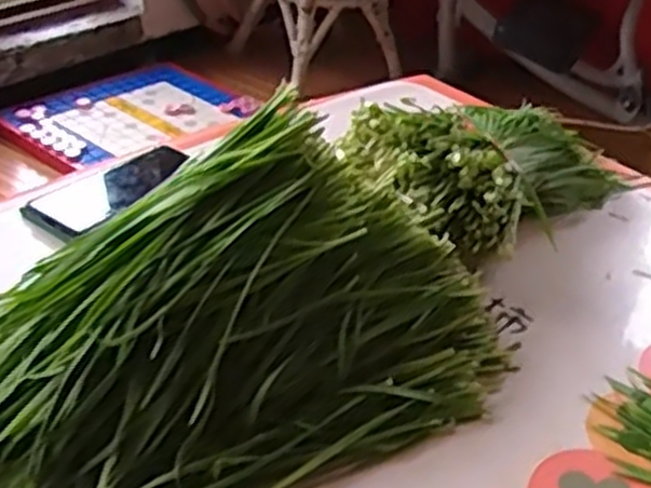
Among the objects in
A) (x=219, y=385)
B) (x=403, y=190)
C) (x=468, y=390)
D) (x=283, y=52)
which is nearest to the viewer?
(x=219, y=385)

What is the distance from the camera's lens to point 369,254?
0.630 metres

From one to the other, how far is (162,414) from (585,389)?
1.064 ft

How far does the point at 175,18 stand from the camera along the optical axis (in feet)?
8.671

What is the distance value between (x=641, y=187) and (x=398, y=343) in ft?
1.493

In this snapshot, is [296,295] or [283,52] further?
[283,52]

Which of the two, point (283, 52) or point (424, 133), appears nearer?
point (424, 133)

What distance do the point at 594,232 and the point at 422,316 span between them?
0.294m

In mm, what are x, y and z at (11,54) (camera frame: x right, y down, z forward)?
(-762, -464, 2193)

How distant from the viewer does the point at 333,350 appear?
0.586m

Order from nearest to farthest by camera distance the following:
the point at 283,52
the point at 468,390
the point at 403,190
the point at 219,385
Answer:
the point at 219,385
the point at 468,390
the point at 403,190
the point at 283,52

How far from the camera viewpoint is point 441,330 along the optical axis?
63.0cm

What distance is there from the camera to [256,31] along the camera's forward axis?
8.936 ft

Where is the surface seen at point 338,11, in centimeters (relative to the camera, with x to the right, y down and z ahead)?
(4.5, -67.7, 247.2)

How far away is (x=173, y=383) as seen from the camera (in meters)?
0.541

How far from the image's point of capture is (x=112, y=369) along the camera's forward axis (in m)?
0.534

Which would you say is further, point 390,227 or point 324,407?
point 390,227

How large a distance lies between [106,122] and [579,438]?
1829 millimetres

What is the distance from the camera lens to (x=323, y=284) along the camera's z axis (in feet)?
1.972

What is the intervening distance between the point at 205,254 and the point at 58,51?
74.28 inches

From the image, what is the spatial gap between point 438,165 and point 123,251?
0.280 meters

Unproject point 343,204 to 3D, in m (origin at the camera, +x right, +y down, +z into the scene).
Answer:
(0.015, -0.029, 0.620)

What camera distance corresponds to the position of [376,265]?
0.630m
